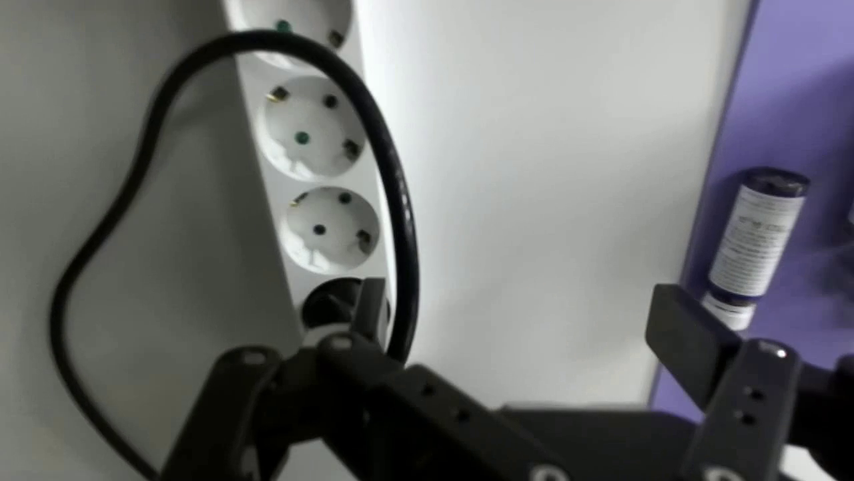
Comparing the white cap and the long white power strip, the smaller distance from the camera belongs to the long white power strip.
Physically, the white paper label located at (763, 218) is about 4.9 centimeters in length.
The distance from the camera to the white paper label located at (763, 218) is 21.5 centimeters.
